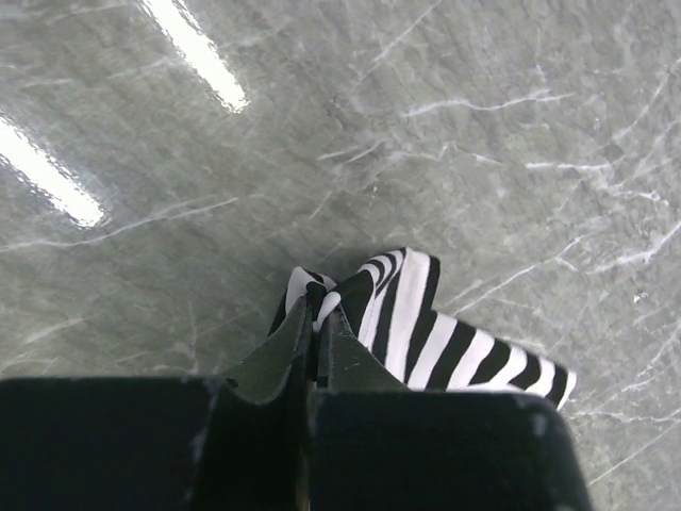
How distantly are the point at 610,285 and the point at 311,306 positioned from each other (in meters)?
0.329

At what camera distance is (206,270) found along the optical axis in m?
0.224

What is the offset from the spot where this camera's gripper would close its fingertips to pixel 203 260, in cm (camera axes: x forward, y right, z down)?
(7.3, -6.6, -1.7)

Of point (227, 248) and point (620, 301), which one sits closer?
point (227, 248)

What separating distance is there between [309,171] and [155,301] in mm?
107

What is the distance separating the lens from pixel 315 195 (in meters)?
0.235

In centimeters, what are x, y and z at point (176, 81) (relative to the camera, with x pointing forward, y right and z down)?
(19.3, -7.6, -8.2)

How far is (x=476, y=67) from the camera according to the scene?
0.247 meters

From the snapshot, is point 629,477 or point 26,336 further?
point 629,477

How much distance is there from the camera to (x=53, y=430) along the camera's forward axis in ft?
0.103

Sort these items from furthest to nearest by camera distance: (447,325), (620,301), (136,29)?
(620,301) → (447,325) → (136,29)

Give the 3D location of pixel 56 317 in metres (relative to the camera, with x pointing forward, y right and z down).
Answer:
(0.204, -0.139, 0.029)

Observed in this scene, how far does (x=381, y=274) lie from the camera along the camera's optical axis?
0.240 meters

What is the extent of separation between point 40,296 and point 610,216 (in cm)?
38.7

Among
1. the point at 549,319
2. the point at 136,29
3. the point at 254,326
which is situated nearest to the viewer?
the point at 136,29

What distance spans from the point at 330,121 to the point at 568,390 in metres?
0.325

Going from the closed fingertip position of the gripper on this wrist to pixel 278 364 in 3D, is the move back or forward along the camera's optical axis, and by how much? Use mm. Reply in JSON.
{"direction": "back", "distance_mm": 63}

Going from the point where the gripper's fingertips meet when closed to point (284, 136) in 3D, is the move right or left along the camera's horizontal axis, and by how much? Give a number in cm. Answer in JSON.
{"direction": "left", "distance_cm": 2.3}

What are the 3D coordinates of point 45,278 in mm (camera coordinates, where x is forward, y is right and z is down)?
(197, -140, 10)

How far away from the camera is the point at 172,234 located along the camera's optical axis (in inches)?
8.36

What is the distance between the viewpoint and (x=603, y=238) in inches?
13.21

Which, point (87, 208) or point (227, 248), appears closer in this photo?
point (87, 208)

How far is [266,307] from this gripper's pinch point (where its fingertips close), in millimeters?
102

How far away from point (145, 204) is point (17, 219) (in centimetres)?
5.4

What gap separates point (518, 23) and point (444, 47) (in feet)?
0.180

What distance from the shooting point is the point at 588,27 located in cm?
26.9

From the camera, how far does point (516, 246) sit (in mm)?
302
